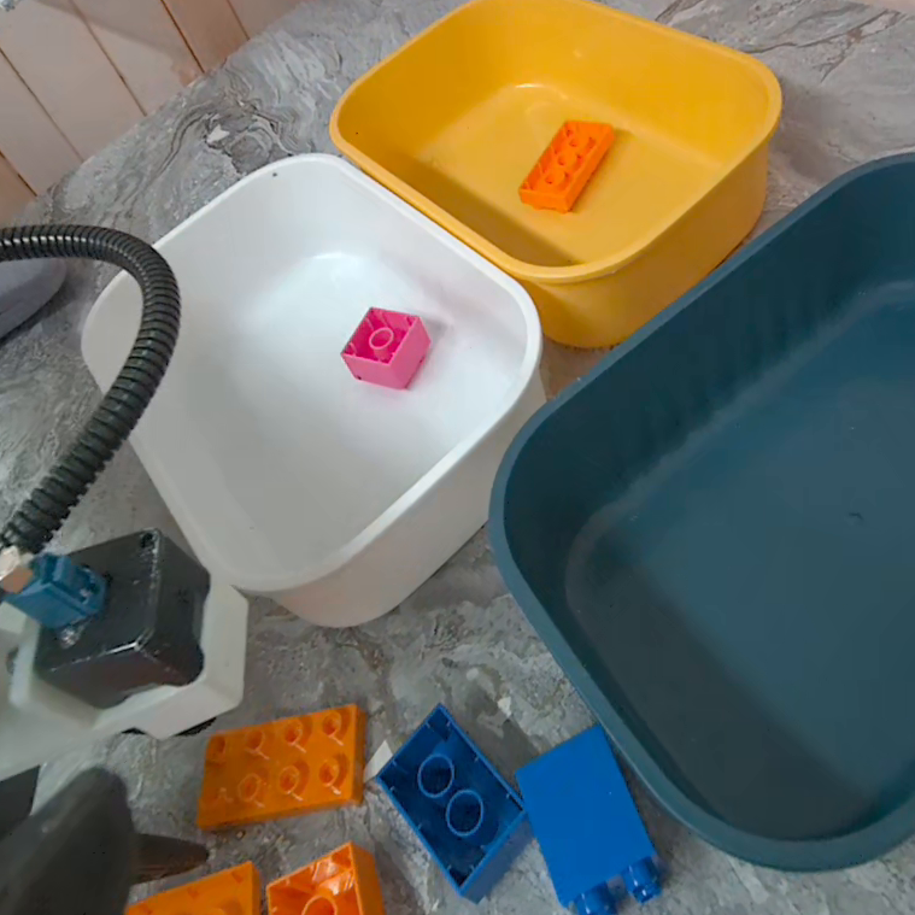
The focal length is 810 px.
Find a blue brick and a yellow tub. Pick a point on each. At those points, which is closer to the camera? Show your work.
Blue brick: pixel (456, 802), depth ≈ 27.2 cm
Yellow tub: pixel (537, 58), depth ≈ 52.6 cm
Compare the depths: 27.2 < 52.6
Closer to the camera: blue brick
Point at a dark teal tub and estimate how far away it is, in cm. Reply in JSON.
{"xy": [842, 516], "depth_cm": 31.1}
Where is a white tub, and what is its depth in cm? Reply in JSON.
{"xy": [320, 475], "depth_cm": 39.7}
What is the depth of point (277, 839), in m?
0.302
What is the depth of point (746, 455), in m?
0.337
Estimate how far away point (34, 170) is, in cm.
72.2
